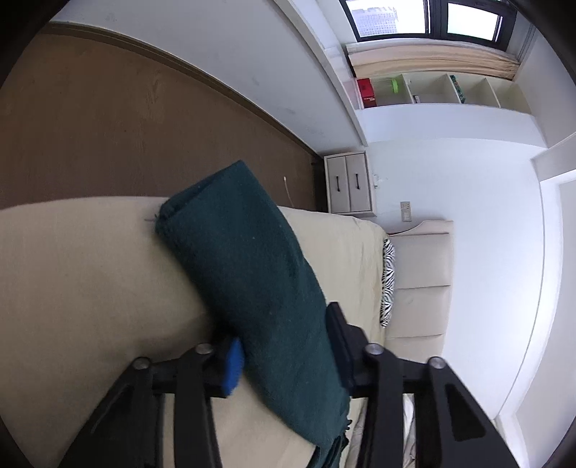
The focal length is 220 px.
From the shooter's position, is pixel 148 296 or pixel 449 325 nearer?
pixel 148 296

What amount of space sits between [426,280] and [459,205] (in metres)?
0.89

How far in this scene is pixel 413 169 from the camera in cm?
183.2

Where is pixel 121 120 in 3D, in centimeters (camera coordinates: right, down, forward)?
(-49.2, -38.0, 42.8)

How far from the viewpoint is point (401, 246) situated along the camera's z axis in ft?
5.39

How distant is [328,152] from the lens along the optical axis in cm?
164.5

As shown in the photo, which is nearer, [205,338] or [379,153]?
[205,338]

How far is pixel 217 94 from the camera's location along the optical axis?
0.77 m

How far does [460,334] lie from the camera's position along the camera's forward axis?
5.026ft

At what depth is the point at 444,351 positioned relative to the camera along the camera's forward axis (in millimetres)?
1590

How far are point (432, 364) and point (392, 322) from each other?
6.182 feet

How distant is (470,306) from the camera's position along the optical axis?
60.07 inches

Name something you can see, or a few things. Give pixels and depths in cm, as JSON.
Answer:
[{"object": "nightstand", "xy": [349, 183], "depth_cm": 163.7}]

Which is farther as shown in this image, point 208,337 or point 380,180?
point 380,180

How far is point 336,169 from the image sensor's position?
1.69 metres

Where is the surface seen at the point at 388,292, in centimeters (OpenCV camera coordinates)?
(68.4, 29.8, 137.5)

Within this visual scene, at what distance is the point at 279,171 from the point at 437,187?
5.262ft

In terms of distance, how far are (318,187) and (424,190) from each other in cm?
107.7
